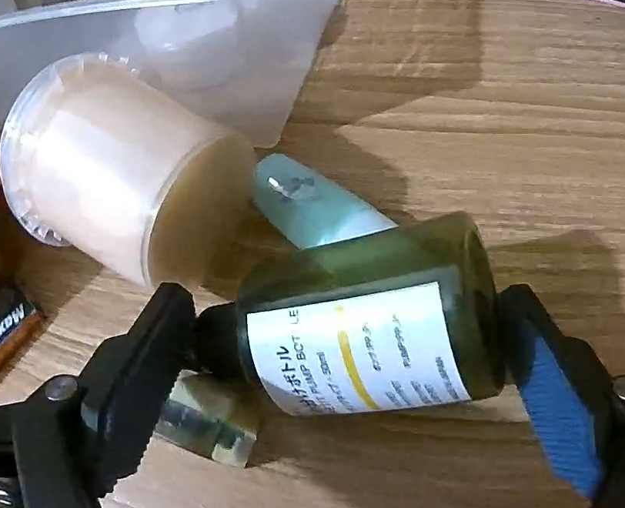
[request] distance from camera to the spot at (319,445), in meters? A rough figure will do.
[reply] 0.12 meters, roughly.
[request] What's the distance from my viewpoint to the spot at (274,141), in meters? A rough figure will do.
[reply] Its depth is about 0.18 meters.
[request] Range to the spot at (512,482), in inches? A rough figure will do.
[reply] About 4 inches.
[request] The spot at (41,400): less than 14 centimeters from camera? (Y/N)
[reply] Y
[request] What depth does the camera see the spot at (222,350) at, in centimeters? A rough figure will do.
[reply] 11 centimeters from the camera.
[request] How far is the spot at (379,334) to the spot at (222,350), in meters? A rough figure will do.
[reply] That's roughly 0.04 meters.
